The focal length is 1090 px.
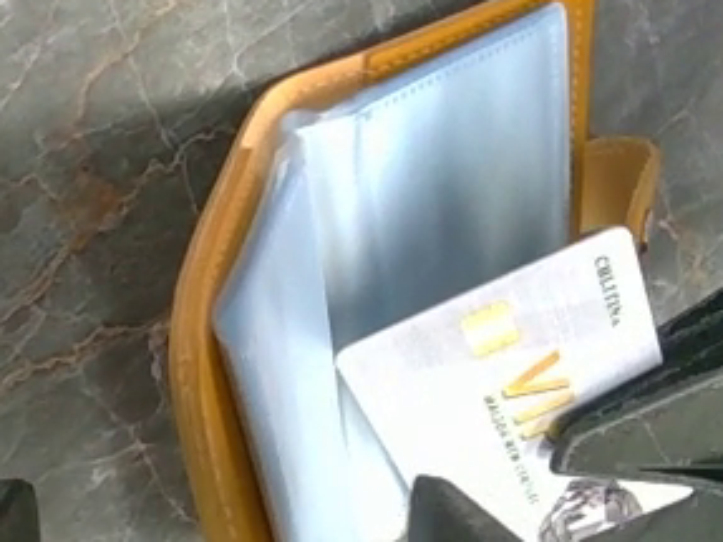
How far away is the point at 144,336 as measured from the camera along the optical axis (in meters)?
0.181

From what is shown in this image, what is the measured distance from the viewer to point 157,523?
0.196 meters

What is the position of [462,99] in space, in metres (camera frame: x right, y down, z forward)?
(0.017, -0.030, 0.199)

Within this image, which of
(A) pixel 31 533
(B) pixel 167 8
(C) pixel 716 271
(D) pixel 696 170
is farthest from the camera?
(C) pixel 716 271

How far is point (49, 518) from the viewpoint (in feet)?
0.582

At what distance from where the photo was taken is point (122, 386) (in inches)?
7.12

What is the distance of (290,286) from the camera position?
6.25 inches

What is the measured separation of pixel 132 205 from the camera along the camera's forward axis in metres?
0.172

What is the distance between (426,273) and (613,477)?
0.057m

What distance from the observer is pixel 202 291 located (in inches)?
5.04

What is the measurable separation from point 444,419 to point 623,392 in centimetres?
3.5

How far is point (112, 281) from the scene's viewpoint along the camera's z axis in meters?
0.173

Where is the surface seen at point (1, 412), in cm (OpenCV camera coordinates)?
(-5.7, 2.2, 16.5)

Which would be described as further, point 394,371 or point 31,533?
point 394,371

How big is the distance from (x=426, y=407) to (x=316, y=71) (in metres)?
0.064

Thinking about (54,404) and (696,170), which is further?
(696,170)

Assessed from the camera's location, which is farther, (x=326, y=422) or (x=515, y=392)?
(x=515, y=392)

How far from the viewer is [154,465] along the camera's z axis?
0.191 metres

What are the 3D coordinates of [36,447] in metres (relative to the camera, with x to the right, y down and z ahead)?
(-0.053, 0.029, 0.172)

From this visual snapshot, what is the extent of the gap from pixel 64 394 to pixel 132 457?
21 millimetres

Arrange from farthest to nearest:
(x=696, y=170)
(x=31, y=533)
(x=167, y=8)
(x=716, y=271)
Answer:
1. (x=716, y=271)
2. (x=696, y=170)
3. (x=167, y=8)
4. (x=31, y=533)

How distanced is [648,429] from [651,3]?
0.327ft

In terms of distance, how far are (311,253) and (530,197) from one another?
6.1 centimetres
